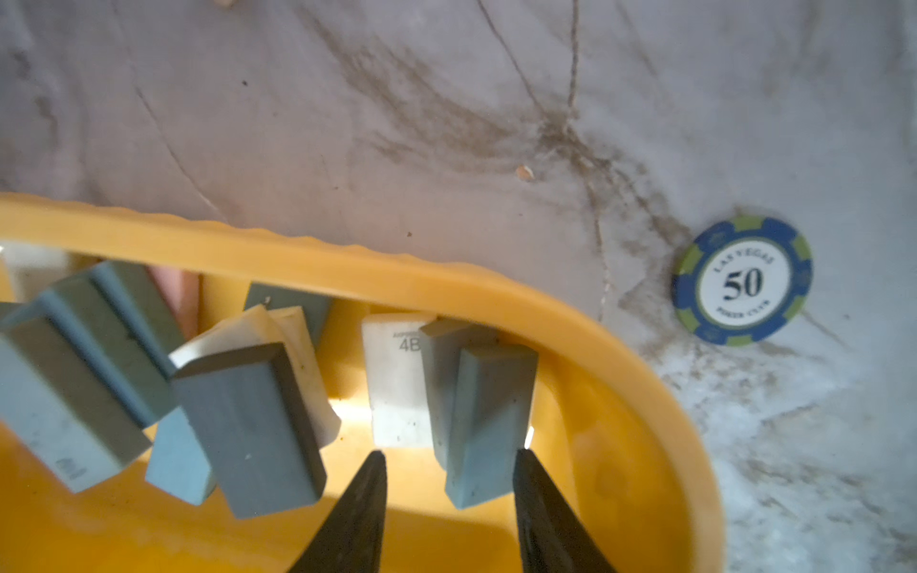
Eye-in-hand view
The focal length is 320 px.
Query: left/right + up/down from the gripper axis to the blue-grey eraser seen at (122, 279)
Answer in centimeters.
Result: left: 9.9 centimeters, up: 4.7 centimeters
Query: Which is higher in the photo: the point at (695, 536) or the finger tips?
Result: the finger tips
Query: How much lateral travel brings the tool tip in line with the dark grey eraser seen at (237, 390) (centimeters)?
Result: left: 5.4 centimeters
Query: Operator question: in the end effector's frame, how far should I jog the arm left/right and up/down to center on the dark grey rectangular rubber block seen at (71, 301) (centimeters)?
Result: left: 10.4 centimeters, up: 4.5 centimeters
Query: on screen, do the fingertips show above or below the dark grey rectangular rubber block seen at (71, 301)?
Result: below
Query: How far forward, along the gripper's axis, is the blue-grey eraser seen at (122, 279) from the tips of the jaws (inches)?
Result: 0.9 inches
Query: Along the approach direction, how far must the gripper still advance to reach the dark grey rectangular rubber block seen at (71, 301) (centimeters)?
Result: 1.3 centimeters
